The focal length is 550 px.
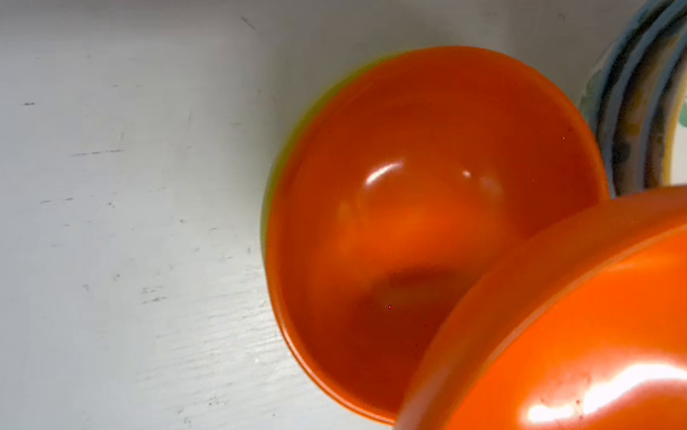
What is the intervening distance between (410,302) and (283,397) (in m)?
0.081

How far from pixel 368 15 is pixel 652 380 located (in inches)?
6.27

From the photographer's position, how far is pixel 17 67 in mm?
204

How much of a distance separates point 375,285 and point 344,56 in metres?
0.086

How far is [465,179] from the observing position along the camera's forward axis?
20.5 centimetres

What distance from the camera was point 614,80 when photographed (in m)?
0.187

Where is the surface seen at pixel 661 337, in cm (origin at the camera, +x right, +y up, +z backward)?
(7.1, -2.5, -11.9)

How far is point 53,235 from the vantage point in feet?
0.722

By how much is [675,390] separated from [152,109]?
190mm

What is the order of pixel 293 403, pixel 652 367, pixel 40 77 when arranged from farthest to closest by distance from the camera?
pixel 293 403
pixel 40 77
pixel 652 367

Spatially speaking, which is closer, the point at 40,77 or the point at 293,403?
the point at 40,77

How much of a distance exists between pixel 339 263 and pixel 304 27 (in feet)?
0.289

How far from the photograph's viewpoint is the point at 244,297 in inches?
9.43

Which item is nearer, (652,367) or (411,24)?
(652,367)

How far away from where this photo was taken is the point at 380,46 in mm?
224

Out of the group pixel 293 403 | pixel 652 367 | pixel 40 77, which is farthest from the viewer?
pixel 293 403

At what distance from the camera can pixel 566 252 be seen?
0.268ft

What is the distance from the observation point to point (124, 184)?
22.0 cm

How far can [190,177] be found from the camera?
22.4 centimetres

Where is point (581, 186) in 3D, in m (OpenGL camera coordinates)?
(0.079, 0.009, -0.177)

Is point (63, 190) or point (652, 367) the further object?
point (63, 190)

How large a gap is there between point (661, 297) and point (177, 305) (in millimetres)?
181

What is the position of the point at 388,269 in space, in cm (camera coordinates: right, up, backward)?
(1.8, -1.8, -20.9)
